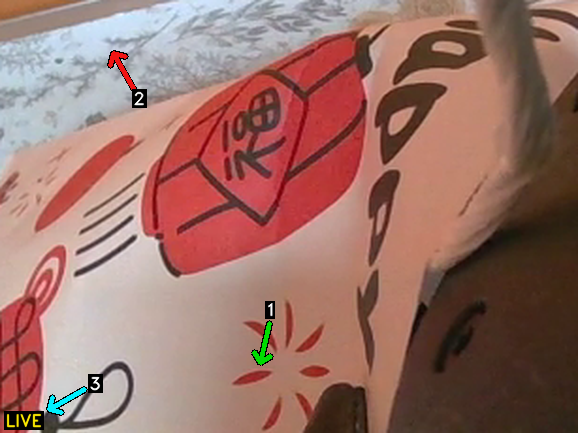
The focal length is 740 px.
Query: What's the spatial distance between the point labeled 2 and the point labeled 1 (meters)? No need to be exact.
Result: 0.36 m
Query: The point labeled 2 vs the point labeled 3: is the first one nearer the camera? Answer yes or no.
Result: no
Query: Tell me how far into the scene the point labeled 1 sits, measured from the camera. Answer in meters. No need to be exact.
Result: 0.15 m
